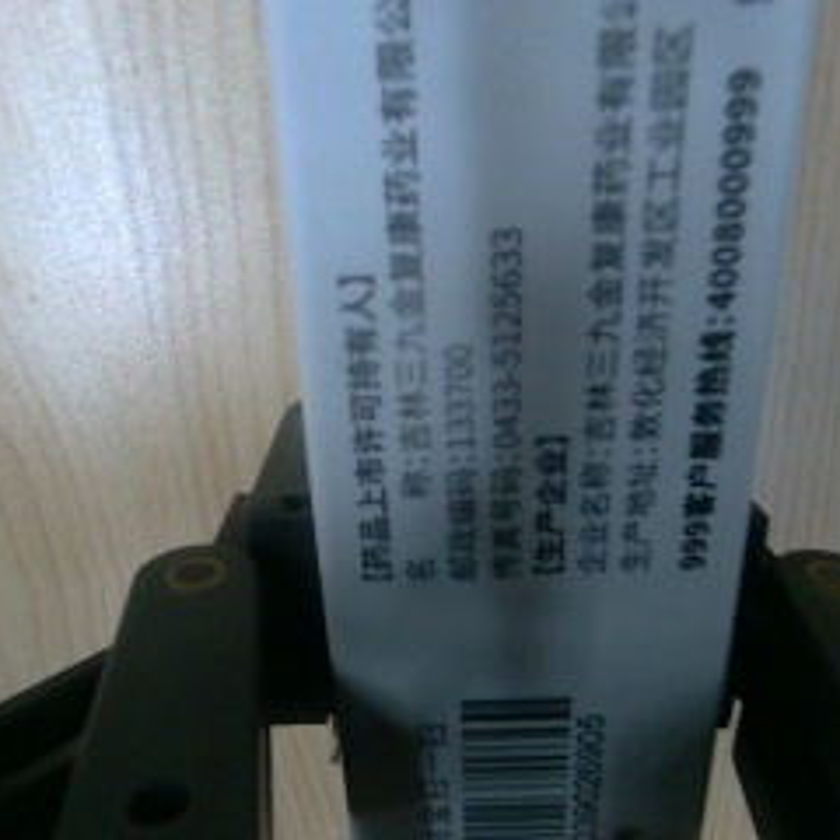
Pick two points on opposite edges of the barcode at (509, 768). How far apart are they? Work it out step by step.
Physical size ≈ 1.0 cm
Endpoints: (463, 768), (568, 768)
Size in pixels = 568 - 463 = 105 px
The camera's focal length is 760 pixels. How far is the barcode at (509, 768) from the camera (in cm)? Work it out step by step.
Depth = focal length · physical size / size in pixels = 760 · 1.0 / 105 = 7.2 cm
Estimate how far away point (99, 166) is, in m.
0.129
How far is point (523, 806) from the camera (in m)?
0.077
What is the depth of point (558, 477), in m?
0.063
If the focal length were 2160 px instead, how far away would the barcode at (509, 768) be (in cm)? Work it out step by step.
Depth = focal length · physical size / size in pixels = 2160 · 1.0 / 105 = 20.6 cm
